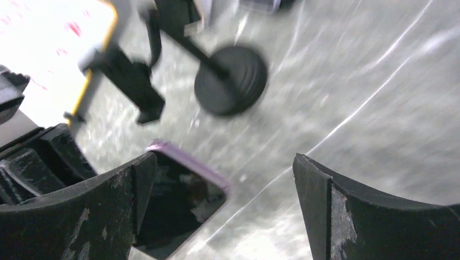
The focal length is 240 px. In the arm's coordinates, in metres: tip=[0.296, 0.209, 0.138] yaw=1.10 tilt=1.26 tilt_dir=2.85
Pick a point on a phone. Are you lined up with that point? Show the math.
Phone: at (190, 190)
Where the gripper would land if lowered straight down: (290, 181)
Error right in the image ≈ -0.035 m
Error up in the image ≈ -0.018 m
Image right, in the arm's axes = (cos(yaw), sin(yaw)) = (cos(1.10), sin(1.10)) = (0.454, 0.891)
Image up, in the arm's axes = (-sin(yaw), cos(yaw)) = (-0.891, 0.454)
Move = error right · image right + error up · image up = -0.035 · (0.454, 0.891) + (-0.018) · (-0.891, 0.454) = (0.000, -0.039) m
Goal = tip + move = (0.296, 0.209) + (0.000, -0.039) = (0.296, 0.170) m
Length of the move = √(0.000² + (-0.039)²) = 0.039 m
Lined up (within 0.02 m)? 0.039 ≥ 0.02, so no
